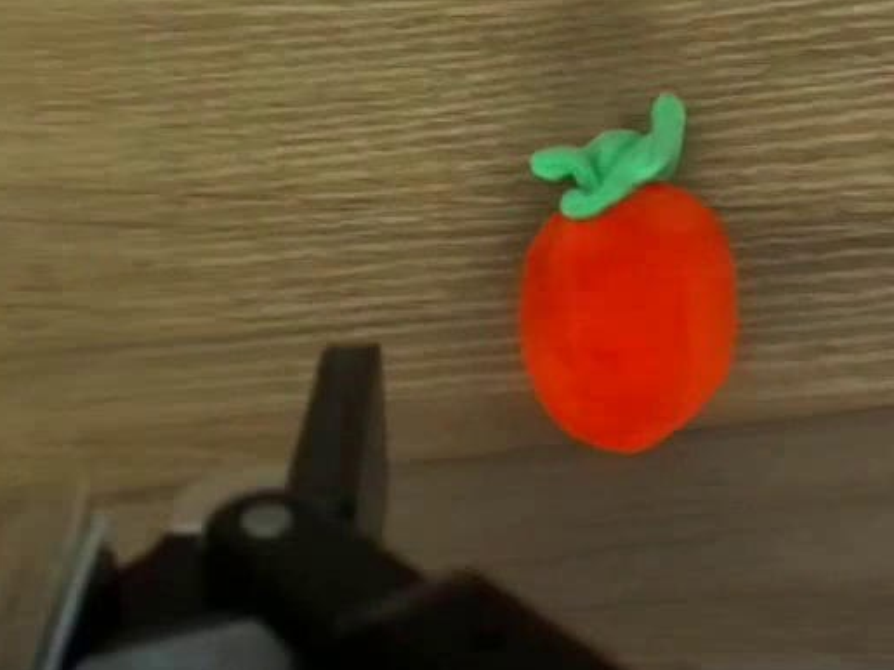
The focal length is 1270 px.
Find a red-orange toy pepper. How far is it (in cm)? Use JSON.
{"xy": [625, 264], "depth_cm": 24.8}
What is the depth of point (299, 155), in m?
0.292
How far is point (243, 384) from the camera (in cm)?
30.9
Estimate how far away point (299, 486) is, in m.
0.122
